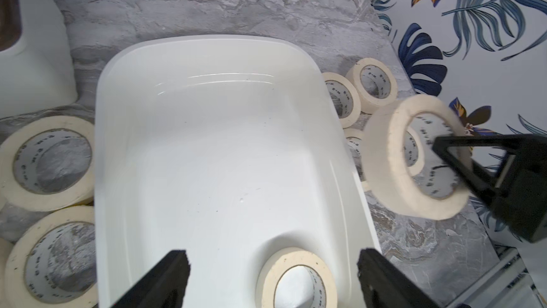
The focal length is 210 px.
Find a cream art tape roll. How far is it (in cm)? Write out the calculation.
Location: (21, 151)
Opposite edges: (43, 118), (43, 210)
Span in pixels = 210 - 118 = 92 px
Physical span ~ 11.3 cm
Distance = focal length * physical span / span in pixels = 210 * 11.3 / 92 = 25.8 cm
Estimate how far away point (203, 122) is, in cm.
37.4
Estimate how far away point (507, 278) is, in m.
0.45
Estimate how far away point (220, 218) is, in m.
0.34
